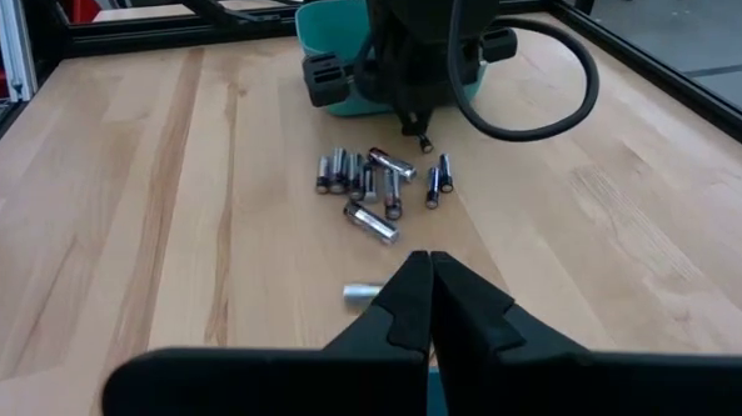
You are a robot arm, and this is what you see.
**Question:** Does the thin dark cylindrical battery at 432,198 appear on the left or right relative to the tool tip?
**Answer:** Should be right.

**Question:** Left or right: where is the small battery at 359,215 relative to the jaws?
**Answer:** Going by the photo, left.

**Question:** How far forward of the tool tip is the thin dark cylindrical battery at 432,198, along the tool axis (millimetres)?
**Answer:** About 214 mm, forward only.

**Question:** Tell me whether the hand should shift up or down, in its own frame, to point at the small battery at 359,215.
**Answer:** Move the gripper down.

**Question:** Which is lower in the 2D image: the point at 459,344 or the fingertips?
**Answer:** In the 2D image, the point at 459,344 appears lower than the fingertips.

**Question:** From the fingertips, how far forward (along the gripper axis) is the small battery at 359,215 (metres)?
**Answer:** Close to 0.198 m.

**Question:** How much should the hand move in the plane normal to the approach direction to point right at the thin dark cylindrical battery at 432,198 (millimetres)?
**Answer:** Shift 21 mm right and 64 mm down.

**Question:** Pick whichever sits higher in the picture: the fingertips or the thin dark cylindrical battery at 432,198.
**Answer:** The thin dark cylindrical battery at 432,198 is higher in the picture.

